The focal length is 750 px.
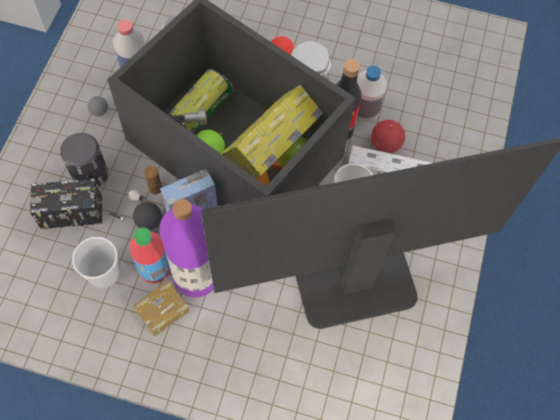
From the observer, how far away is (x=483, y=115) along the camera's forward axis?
5.370 ft

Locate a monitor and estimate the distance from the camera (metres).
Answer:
(367,230), 1.206 metres

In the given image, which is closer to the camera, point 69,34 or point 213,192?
point 213,192

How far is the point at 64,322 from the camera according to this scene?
1.415 metres

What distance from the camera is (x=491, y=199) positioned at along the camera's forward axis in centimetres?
125.0

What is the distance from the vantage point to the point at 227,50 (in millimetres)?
1544

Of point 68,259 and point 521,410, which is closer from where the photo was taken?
point 68,259

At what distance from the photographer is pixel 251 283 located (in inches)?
52.79

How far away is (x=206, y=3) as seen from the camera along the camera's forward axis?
4.818 feet

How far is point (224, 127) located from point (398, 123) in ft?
1.204

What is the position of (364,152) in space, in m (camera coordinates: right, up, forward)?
(0.174, 0.118, 1.546)

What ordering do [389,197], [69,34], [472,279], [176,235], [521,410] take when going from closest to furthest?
[389,197]
[176,235]
[472,279]
[69,34]
[521,410]

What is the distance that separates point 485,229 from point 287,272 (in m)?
0.373

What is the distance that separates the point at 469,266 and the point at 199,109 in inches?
24.28

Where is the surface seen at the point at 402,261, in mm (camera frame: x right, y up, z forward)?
(241, -101, 1476)

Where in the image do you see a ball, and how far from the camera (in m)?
(97, 106), 1.574 m

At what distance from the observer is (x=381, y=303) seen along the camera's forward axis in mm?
1438

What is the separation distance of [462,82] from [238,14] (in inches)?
21.00

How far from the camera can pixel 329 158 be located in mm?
1496
